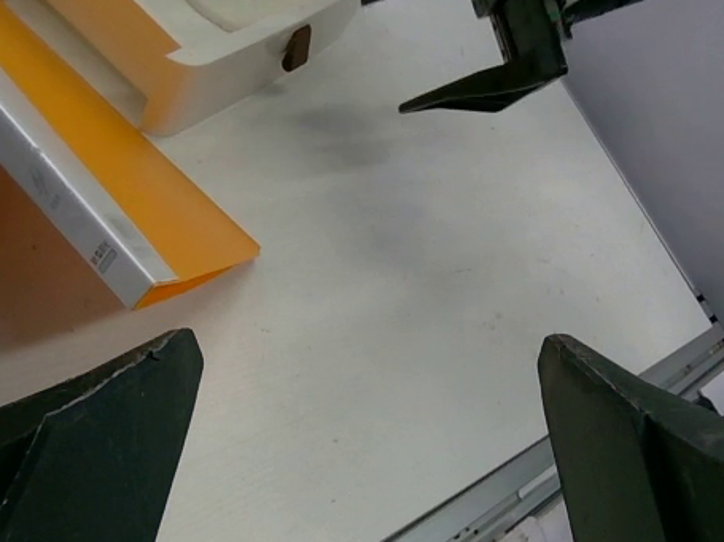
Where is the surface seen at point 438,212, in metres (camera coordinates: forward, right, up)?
(0.569, 0.070, 0.054)

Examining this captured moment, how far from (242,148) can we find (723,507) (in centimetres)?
45.9

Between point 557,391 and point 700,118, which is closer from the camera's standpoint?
point 557,391

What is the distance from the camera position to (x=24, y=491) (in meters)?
0.084

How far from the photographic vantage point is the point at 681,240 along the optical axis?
803 mm

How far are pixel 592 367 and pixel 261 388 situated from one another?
0.316m

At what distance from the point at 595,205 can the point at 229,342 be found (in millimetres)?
482

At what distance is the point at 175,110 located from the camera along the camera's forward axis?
1.414 feet

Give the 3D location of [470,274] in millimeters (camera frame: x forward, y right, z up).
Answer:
(552, 96, -3)

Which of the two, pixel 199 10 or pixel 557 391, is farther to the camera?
pixel 199 10

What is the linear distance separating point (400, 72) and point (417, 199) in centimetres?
15.6

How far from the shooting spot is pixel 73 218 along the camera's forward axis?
211mm

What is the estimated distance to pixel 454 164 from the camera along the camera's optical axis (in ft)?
2.005

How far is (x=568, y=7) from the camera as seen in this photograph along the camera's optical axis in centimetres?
38.1

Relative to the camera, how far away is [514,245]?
601 mm

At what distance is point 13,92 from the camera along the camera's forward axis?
0.224 metres

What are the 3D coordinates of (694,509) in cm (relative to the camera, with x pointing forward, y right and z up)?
(7.1, 3.9, -2.8)

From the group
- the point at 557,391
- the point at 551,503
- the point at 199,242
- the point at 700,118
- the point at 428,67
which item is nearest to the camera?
the point at 557,391

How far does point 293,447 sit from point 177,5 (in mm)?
371

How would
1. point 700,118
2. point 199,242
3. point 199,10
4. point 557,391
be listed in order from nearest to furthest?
point 557,391, point 199,242, point 199,10, point 700,118

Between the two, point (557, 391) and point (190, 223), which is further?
point (190, 223)

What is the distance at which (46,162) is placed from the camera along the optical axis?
0.206 metres

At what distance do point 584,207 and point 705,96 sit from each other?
22.9 centimetres
